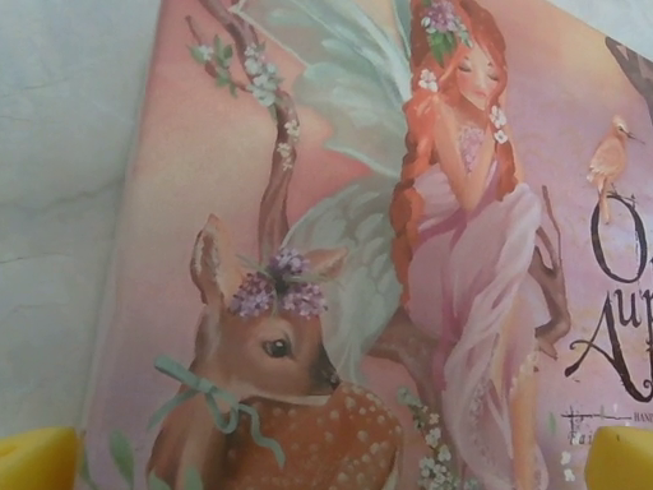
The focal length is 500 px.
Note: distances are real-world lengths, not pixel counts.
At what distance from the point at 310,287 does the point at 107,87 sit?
0.123m

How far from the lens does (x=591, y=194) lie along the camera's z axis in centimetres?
14.4

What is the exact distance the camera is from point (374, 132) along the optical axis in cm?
11.1

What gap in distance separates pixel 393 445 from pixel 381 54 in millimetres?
86

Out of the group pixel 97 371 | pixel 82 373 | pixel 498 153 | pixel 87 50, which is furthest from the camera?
pixel 87 50

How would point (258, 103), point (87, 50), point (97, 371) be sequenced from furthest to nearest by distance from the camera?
point (87, 50), point (258, 103), point (97, 371)

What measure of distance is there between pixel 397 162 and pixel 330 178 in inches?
0.71

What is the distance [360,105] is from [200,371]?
0.065 metres

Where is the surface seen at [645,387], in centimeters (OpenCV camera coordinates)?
(9.1, 4.0, 13.8)

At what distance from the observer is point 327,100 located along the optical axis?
0.349ft

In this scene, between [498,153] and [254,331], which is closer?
[254,331]

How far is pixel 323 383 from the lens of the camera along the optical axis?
9.3cm

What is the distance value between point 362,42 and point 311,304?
0.061 meters

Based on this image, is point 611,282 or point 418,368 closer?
point 418,368

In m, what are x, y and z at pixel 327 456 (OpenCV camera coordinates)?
(0.000, 0.039, 0.090)

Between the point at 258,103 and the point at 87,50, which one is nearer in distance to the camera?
the point at 258,103

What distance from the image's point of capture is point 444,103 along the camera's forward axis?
123mm

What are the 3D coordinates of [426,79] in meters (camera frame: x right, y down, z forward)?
(0.024, -0.040, 0.122)

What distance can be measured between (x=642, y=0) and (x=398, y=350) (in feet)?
1.257

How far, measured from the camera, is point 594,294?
0.136 m

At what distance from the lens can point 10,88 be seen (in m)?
0.159

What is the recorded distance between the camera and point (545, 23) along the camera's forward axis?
149 millimetres

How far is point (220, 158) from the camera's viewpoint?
0.092 meters
